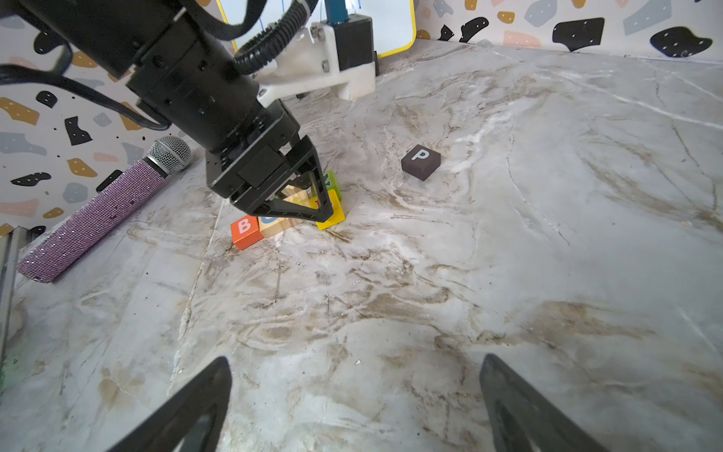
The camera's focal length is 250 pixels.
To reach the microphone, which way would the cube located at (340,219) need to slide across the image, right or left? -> Left
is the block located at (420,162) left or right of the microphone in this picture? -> Right
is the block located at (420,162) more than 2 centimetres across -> Yes
